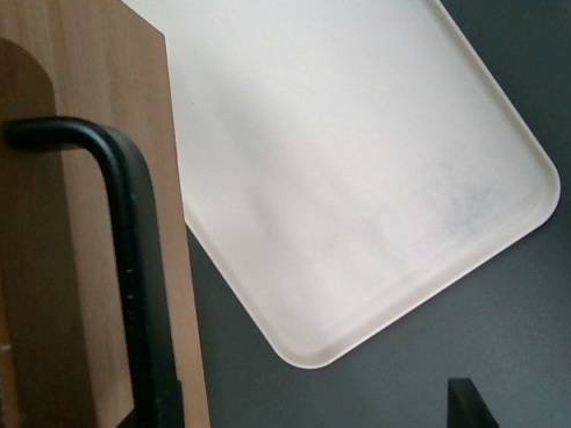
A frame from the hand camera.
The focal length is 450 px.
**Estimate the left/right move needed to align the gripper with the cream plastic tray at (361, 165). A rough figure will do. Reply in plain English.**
Taken left-right from the claw, the cream plastic tray at (361, 165) is located 1 inch right.

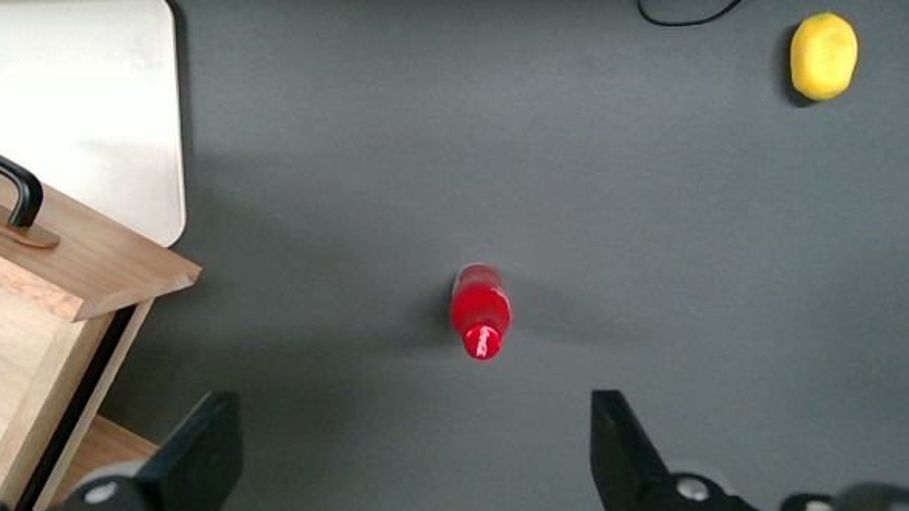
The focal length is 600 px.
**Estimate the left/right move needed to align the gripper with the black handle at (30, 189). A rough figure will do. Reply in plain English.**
Taken left-right from the claw, the black handle at (30, 189) is located 10 inches left.

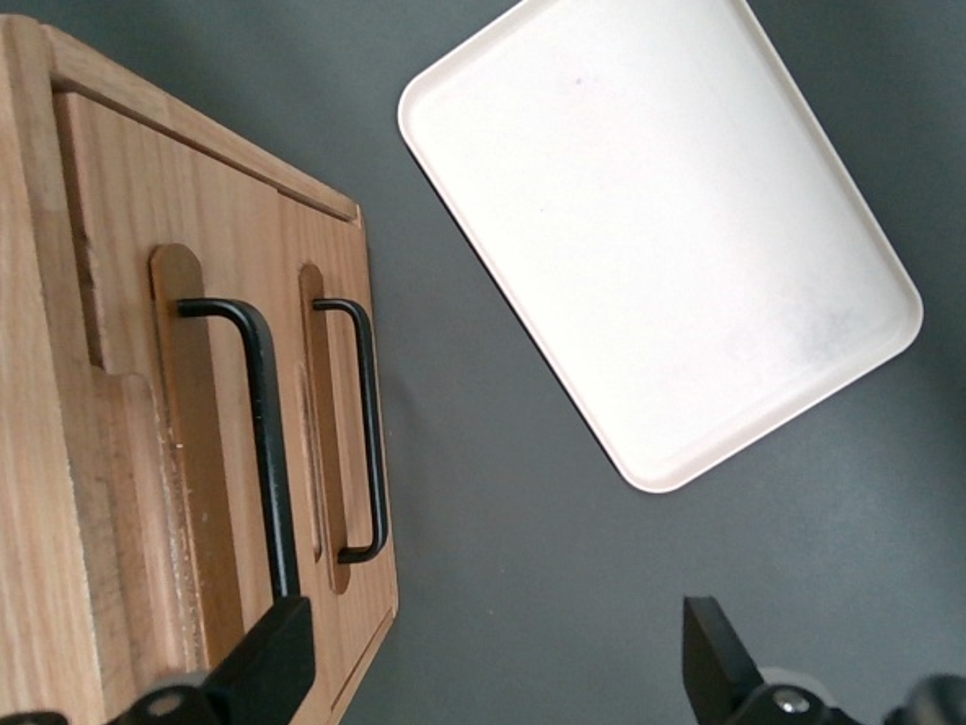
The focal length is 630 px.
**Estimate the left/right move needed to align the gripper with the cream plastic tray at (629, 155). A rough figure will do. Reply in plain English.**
Taken left-right from the claw, the cream plastic tray at (629, 155) is located 3 inches right.

